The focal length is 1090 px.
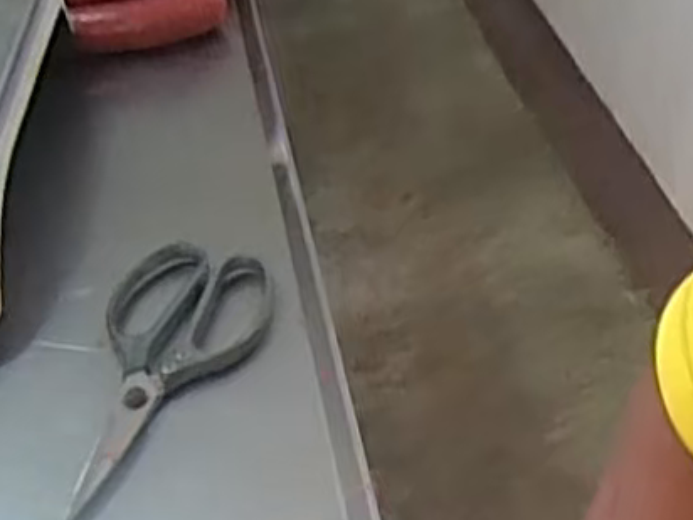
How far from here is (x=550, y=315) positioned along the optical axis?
1812mm

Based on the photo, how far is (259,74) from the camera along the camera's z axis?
0.818 m

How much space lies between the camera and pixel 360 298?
1.831 m

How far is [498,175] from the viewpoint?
2.033 m

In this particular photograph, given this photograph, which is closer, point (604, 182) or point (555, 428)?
point (555, 428)

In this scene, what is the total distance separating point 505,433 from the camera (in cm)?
160.5

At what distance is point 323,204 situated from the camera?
198.8 cm

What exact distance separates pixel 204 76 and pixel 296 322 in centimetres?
28.0

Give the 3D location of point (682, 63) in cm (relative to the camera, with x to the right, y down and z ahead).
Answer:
(45.6, -26.8, 155.3)

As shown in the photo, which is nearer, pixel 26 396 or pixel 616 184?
pixel 26 396

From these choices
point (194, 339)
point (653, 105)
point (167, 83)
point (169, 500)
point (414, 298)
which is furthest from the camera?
point (414, 298)

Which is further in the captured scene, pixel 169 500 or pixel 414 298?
pixel 414 298

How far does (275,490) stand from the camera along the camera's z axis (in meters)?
0.537

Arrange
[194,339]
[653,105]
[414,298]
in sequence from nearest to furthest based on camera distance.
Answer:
1. [194,339]
2. [653,105]
3. [414,298]

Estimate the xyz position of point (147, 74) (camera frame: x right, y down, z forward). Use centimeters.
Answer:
(-15.0, -13.9, 81.6)

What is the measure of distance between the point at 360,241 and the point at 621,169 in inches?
19.26

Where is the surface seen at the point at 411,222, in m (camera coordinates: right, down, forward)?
(0.115, -0.066, 1.983)

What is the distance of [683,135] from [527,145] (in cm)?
48.3

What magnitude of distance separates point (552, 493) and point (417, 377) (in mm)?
299

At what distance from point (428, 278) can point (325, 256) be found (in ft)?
0.595

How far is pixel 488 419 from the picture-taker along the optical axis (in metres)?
1.629

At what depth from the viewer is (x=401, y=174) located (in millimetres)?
2080

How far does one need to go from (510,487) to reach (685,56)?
0.635 meters
